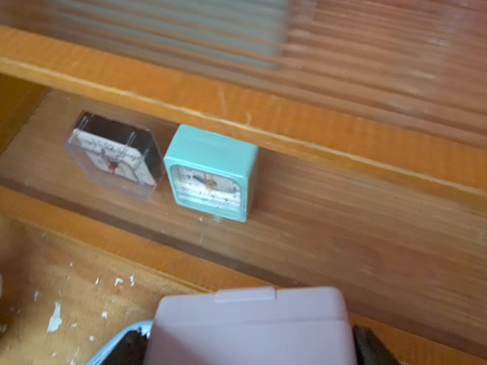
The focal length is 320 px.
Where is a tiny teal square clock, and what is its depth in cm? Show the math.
Position in the image: (209, 163)
Opposite edges: (164, 160), (253, 185)
Apparent size = sqrt((253 - 164)**2 + (185 - 160)**2) = 92 px
Physical size ~ 6.3 cm
Distance from the camera = focal length * physical size / apparent size = 320 * 6.3 / 92 = 21.9 cm
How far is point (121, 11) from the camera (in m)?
0.167
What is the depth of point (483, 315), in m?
0.237
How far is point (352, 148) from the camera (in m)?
0.119
